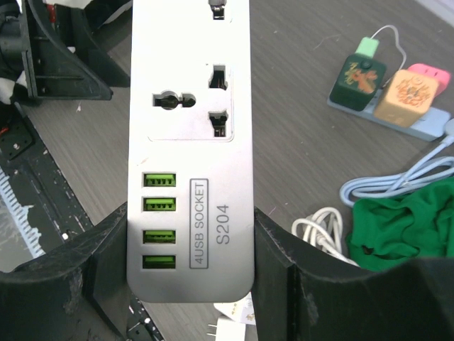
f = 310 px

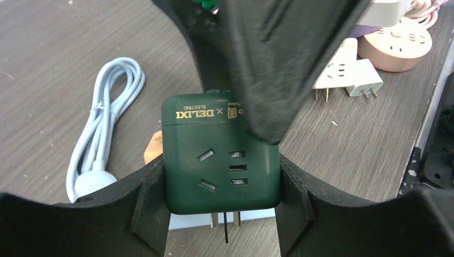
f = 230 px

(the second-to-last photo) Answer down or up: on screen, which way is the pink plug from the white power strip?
up
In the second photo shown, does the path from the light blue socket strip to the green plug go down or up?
up
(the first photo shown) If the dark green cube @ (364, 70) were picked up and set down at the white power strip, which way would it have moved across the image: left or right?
left
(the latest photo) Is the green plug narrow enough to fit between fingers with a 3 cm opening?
No.
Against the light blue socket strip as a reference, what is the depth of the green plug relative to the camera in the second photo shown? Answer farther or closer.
closer
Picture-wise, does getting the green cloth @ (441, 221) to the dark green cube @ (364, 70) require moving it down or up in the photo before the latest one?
up
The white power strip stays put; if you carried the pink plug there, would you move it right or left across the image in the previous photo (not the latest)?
left
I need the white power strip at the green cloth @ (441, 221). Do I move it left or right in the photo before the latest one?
right
